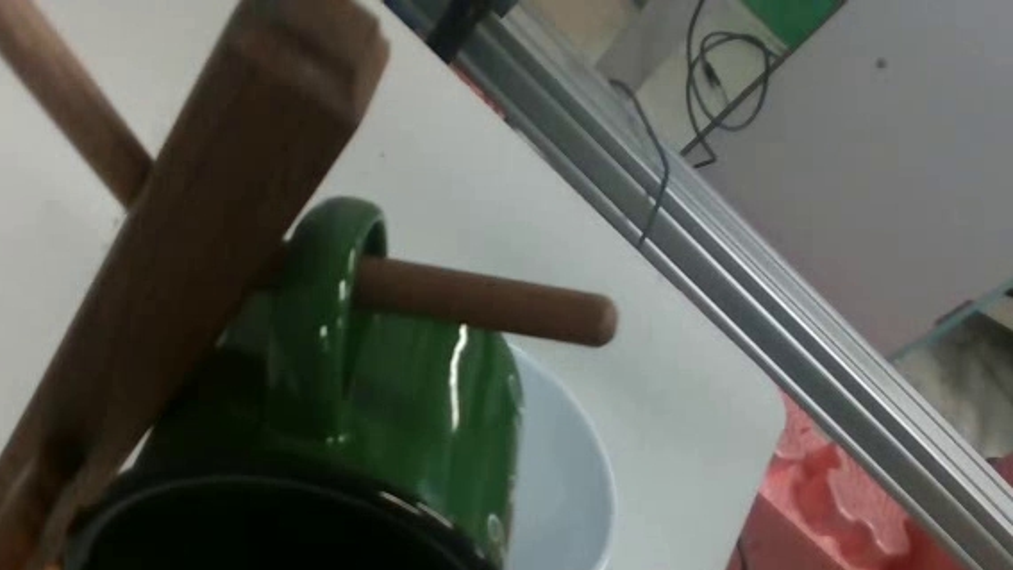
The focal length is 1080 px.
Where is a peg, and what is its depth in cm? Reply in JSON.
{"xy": [488, 299], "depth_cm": 18.5}
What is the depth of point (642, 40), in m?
1.007
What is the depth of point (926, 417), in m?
0.966
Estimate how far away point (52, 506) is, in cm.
22.4
